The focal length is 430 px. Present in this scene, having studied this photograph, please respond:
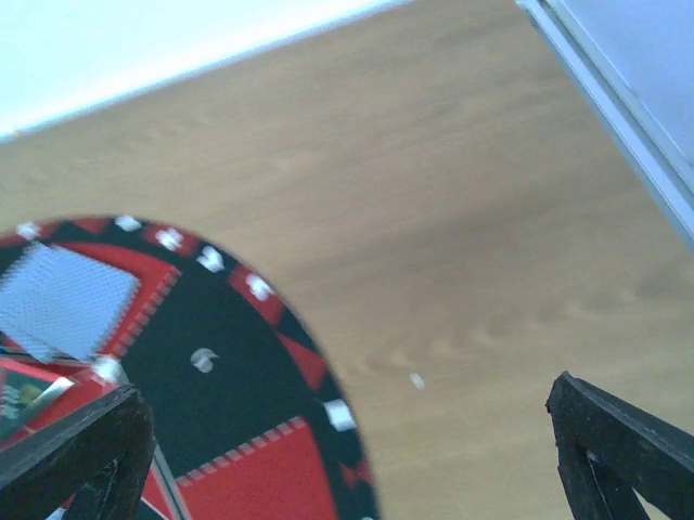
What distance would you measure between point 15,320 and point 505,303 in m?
0.323

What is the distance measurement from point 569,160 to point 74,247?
353 millimetres

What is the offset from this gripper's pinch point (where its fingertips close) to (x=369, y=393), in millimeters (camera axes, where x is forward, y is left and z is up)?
(131, -10, -38)

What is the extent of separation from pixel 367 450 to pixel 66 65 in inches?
15.90

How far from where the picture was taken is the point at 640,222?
0.238 meters

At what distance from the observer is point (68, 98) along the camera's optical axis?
1.295 ft

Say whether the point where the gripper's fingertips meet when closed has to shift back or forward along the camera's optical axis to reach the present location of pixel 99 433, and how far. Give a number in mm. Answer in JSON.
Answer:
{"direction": "back", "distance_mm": 19}

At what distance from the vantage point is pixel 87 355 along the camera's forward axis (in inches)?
10.57

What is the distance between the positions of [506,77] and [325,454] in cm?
27.9

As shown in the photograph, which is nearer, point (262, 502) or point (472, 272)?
point (262, 502)

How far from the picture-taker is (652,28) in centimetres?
26.6

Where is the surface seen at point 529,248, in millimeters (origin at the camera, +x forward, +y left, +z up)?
(245, -105, 8)

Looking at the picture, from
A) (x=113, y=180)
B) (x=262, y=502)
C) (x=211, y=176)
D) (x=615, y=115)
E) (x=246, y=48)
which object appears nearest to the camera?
(x=262, y=502)

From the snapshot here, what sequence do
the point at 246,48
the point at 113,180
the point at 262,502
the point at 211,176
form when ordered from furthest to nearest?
the point at 246,48
the point at 113,180
the point at 211,176
the point at 262,502

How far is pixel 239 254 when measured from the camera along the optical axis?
285 millimetres

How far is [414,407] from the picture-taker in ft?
0.719

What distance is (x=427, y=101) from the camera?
1.019 feet

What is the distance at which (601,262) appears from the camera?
9.18 inches

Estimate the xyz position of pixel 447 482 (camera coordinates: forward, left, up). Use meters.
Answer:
(0.201, -0.047, -0.106)

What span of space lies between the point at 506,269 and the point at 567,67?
0.548 feet

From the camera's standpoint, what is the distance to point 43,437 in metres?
0.068

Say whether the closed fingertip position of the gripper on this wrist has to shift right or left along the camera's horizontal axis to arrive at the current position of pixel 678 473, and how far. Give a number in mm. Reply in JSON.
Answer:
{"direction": "right", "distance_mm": 46}

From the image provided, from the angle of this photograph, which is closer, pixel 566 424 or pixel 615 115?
pixel 566 424

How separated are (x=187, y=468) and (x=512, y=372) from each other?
0.591 ft

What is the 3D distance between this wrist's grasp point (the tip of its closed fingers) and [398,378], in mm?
137

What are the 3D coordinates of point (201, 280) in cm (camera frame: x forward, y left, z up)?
(27.9, 9.7, -1.2)
